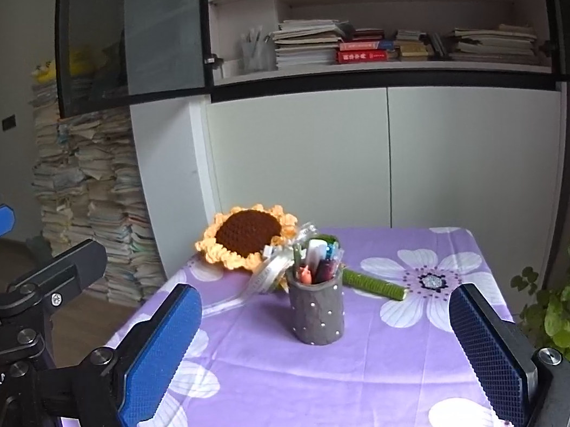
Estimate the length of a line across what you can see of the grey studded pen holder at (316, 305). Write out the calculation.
Real size ≈ 6.5 cm
Edge pixels: (291, 307), (343, 304)
Size in the image = √((343 − 291)² + (307 − 304)²) = 52 px
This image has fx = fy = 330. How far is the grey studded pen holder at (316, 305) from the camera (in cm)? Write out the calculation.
Distance from the camera = focal length × real size / size in the image = 330 × 6.5 / 52 = 41.2 cm
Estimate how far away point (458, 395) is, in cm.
29.9
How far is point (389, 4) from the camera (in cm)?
104.5
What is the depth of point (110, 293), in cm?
129.9
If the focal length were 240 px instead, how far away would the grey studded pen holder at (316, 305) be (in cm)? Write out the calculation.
Distance from the camera = focal length × real size / size in the image = 240 × 6.5 / 52 = 30.0 cm
